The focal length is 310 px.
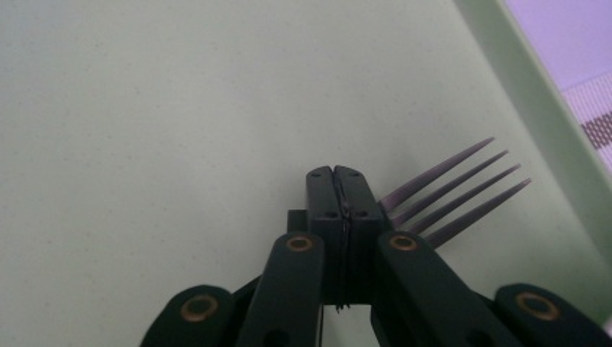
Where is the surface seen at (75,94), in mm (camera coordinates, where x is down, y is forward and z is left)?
(-31, 122, 90)

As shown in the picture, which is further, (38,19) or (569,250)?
(38,19)

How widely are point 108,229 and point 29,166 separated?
39 millimetres

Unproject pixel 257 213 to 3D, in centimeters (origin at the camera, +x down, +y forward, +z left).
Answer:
(1.5, 11.4, 1.7)

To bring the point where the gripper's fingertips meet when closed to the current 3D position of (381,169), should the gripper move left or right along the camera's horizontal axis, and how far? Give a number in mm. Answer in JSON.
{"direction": "right", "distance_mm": 20}

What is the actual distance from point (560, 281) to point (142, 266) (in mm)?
141

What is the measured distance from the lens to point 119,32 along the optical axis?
12.9 cm

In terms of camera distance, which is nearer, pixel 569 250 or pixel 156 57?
pixel 569 250

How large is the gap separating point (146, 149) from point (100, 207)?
0.086 ft

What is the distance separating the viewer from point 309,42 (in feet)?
0.427

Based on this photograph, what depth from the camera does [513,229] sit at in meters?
0.107

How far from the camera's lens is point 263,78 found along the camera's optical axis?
0.414 feet

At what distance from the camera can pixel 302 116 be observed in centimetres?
12.3

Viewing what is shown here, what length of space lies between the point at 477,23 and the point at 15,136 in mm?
186

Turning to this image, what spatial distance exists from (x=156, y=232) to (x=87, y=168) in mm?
36

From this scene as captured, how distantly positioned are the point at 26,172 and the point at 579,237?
0.649 ft

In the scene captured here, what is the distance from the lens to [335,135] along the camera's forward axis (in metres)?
0.122

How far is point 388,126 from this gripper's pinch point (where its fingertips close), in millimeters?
36

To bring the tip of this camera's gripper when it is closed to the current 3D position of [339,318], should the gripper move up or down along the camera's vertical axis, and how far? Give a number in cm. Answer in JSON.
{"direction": "down", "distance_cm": 4.1}

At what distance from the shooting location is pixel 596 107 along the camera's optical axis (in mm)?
130

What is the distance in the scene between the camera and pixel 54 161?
0.116 m

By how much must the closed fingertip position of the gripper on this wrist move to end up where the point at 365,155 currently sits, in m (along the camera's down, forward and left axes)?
(-0.013, 0.008, -0.014)

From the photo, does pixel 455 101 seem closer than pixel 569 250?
No

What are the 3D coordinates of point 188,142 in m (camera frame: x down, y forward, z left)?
(-0.012, 0.120, 0.045)

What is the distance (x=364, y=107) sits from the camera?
12.4cm
